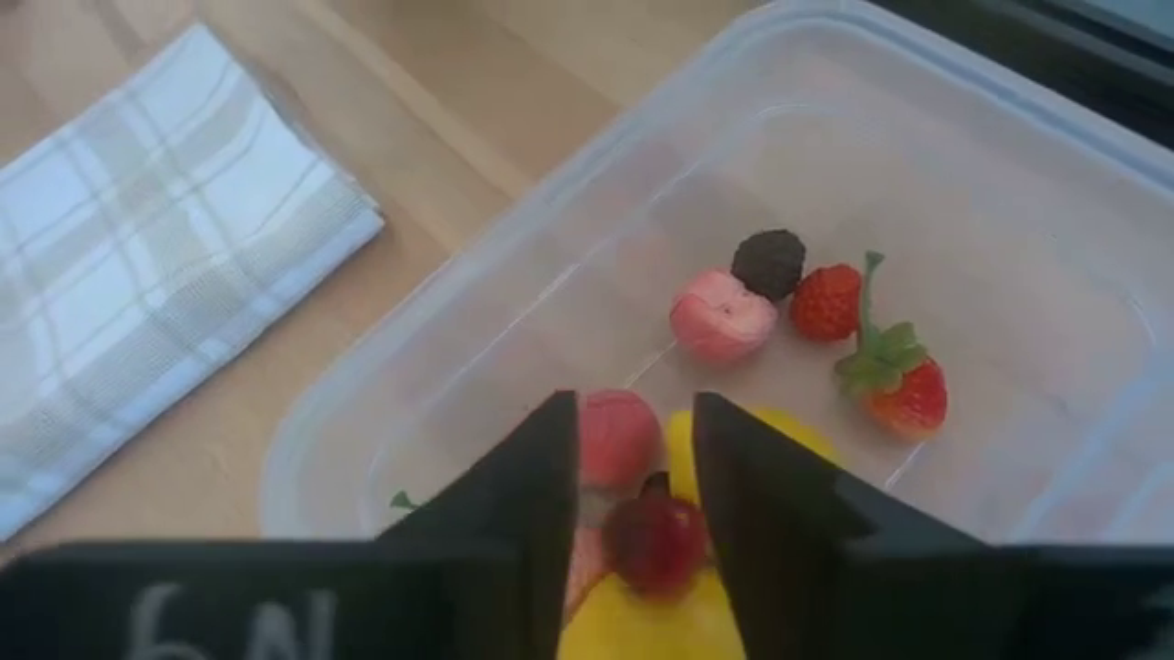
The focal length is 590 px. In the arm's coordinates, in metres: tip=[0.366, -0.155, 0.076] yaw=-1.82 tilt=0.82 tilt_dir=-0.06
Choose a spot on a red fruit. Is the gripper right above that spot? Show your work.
Red fruit: at (653, 528)
Where the gripper would land: (666, 480)
Gap right in the image ≈ -0.003 m
Gap up in the image ≈ -0.012 m
Image right, in the arm's axes = (cos(yaw), sin(yaw)) = (cos(-1.82), sin(-1.82)) = (-0.247, -0.969)
Image up, in the arm's axes = (-sin(yaw), cos(yaw)) = (0.969, -0.247)
Move = gap right · image right + gap up · image up = -0.003 · (-0.247, -0.969) + (-0.012) · (0.969, -0.247) = (-0.011, 0.006) m
Target = tip + move = (0.366, -0.155) + (-0.011, 0.006) = (0.355, -0.149) m
Distance to move = √((-0.011)² + 0.006²) = 0.013 m
Lined up (within 0.02 m)? 0.013 < 0.02, so yes
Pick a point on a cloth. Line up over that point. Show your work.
Cloth: at (180, 219)
Where the gripper would land: (666, 480)
Gap right in the image ≈ -0.190 m
Gap up in the image ≈ 0.113 m
Image right, in the arm's axes = (cos(yaw), sin(yaw)) = (cos(-1.82), sin(-1.82)) = (-0.247, -0.969)
Image up, in the arm's axes = (-sin(yaw), cos(yaw)) = (0.969, -0.247)
Move = gap right · image right + gap up · image up = -0.190 · (-0.247, -0.969) + 0.113 · (0.969, -0.247) = (0.156, 0.156) m
Target = tip + move = (0.366, -0.155) + (0.156, 0.156) = (0.522, 0.001) m
Distance to move = √(0.156² + 0.156²) = 0.221 m
Lined up before the move (within 0.02 m)? 0.221 ≥ 0.02, so no
